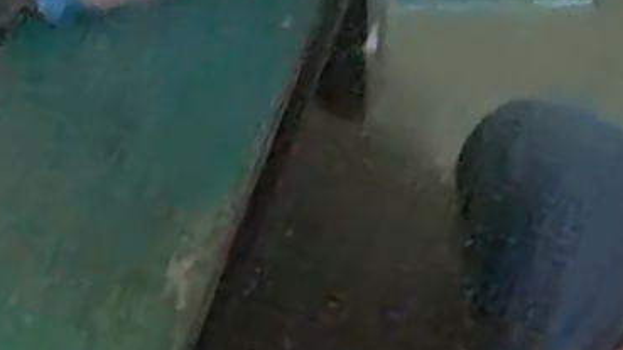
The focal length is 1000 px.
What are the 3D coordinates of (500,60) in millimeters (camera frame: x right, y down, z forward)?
(279, -171, 1497)

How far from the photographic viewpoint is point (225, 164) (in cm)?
37.3

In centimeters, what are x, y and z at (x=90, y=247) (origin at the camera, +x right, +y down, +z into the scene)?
(-8.1, 2.7, 36.2)

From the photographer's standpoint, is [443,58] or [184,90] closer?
[184,90]

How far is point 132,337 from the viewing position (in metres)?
0.347

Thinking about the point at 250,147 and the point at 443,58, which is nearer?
the point at 250,147

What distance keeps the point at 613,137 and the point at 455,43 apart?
2.651 feet

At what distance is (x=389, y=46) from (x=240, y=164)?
111.8 cm

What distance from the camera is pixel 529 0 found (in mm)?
1438

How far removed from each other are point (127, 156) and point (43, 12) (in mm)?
76

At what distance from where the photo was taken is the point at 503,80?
151.8 centimetres

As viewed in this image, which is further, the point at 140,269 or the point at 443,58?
the point at 443,58

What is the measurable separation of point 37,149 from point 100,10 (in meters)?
0.062

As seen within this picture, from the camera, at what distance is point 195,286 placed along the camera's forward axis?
1.162ft

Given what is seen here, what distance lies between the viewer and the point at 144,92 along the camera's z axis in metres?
0.384

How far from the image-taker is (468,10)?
4.752 feet

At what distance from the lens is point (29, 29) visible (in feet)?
1.300

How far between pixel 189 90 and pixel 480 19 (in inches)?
44.44

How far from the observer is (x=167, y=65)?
0.387 m

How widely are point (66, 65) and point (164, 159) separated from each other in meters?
0.058

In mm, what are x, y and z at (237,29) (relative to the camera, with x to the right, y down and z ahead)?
(-29, -57, 390)
